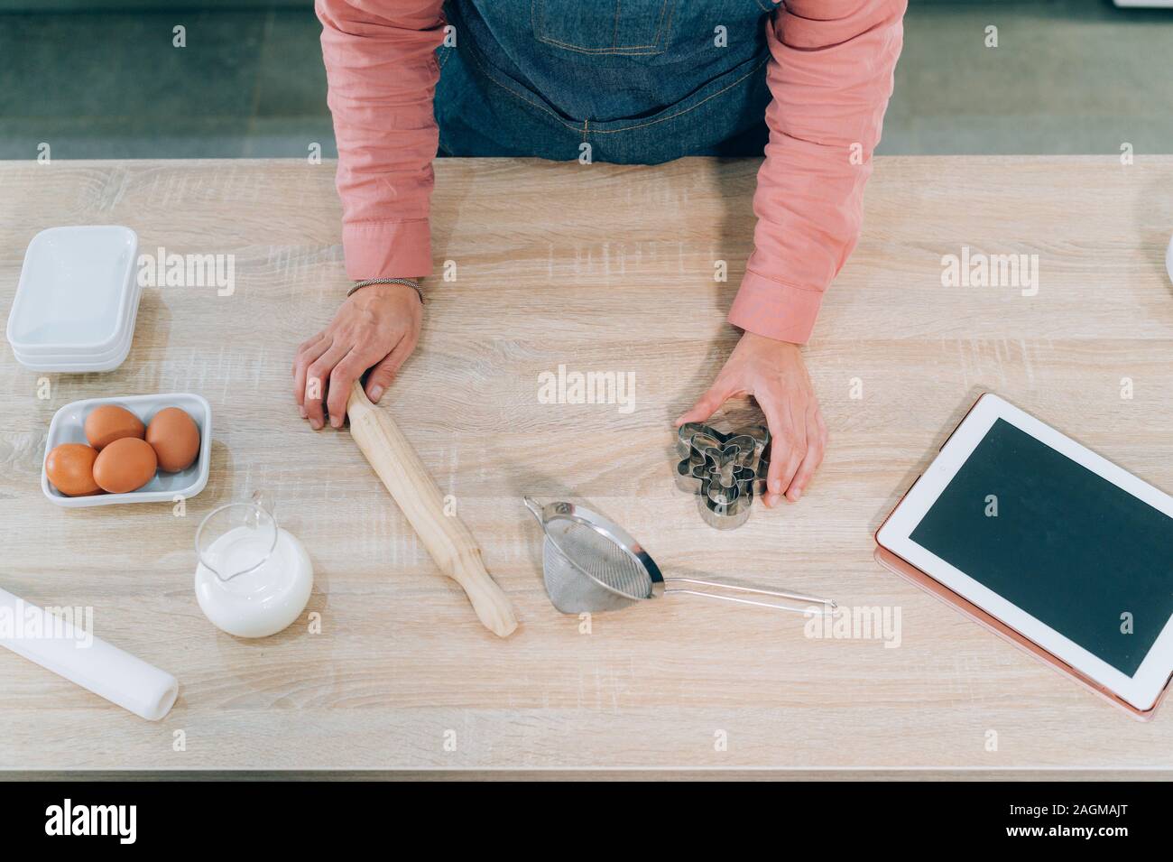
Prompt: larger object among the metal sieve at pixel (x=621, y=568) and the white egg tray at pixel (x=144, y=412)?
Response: metal sieve

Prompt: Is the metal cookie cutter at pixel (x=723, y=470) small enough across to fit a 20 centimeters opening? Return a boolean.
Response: True

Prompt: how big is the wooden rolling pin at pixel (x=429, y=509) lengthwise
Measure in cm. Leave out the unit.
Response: 27

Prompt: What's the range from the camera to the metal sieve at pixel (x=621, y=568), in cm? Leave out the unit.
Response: 128

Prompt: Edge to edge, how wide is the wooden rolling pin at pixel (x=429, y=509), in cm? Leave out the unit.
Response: 4

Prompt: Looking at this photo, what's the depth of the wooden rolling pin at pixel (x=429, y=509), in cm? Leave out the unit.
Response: 132

